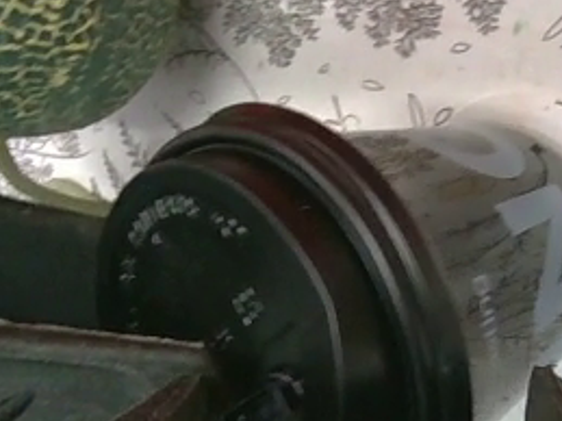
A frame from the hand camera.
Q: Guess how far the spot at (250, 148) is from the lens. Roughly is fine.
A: ~0.15 metres.
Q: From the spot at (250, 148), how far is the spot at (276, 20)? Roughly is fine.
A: ~0.13 metres.
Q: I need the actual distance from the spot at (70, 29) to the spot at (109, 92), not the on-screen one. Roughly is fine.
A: ~0.03 metres.
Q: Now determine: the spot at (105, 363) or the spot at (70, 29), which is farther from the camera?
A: The spot at (70, 29).
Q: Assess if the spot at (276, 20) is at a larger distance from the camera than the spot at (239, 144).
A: Yes.
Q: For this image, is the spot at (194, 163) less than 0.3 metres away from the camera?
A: Yes.
